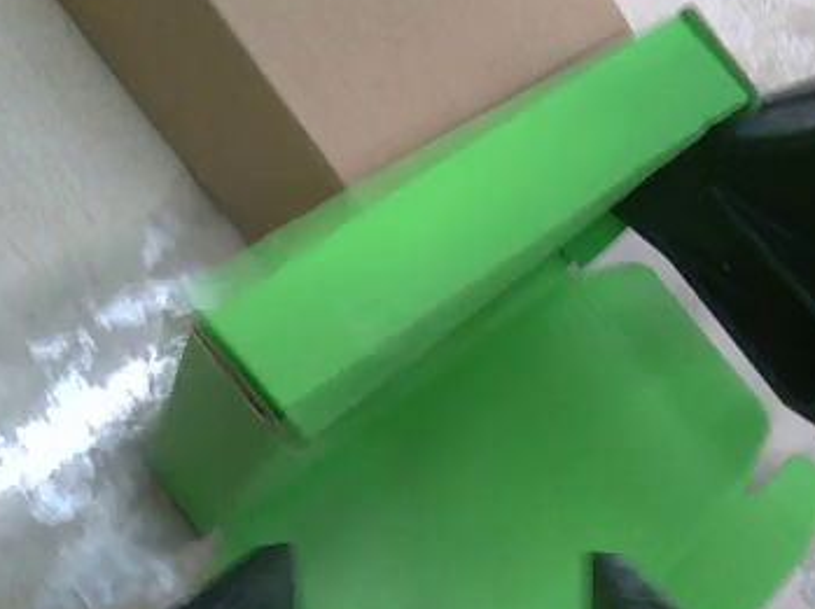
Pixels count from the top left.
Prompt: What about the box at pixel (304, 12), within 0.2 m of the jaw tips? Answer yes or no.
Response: yes

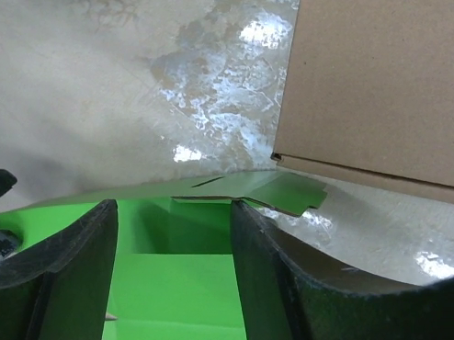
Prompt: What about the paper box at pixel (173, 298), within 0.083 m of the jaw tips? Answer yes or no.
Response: no

